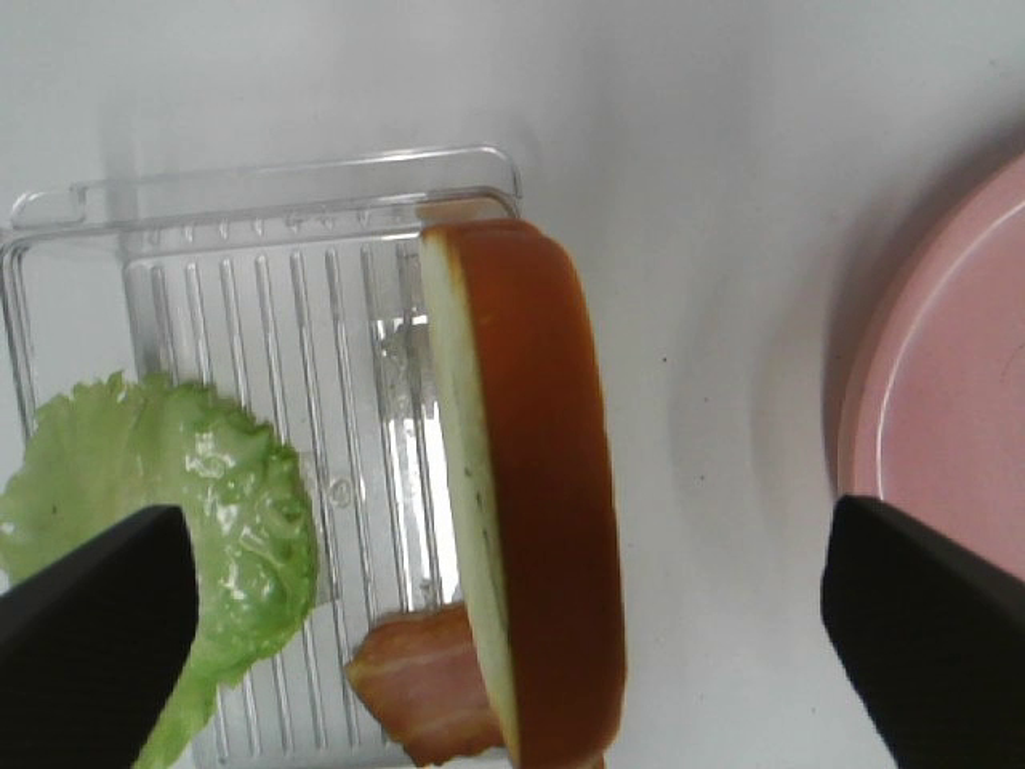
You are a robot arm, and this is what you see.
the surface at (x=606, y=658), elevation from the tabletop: 13.3 cm.
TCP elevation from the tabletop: 13.2 cm.
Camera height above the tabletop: 25.0 cm.
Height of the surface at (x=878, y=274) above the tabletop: 0.0 cm.
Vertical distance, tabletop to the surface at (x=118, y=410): 2.5 cm.
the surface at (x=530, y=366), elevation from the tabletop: 13.4 cm.
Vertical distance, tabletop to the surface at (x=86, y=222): 0.0 cm.
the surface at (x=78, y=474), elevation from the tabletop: 4.7 cm.
